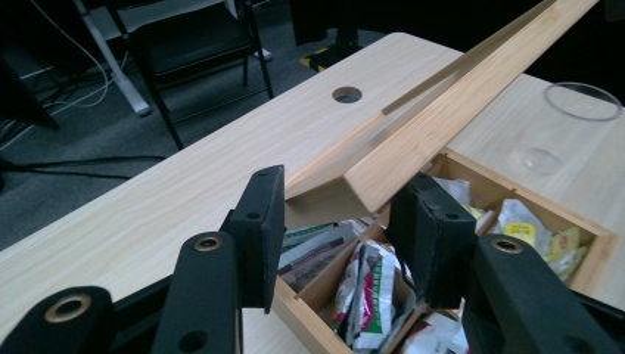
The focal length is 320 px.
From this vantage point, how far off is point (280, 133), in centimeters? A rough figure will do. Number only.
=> 48
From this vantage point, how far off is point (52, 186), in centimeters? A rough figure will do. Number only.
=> 130
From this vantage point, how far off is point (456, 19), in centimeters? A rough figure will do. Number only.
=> 92
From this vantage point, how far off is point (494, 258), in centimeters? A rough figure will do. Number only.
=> 6
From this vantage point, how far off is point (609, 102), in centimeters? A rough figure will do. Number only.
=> 33
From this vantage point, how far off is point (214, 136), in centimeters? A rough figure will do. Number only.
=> 49
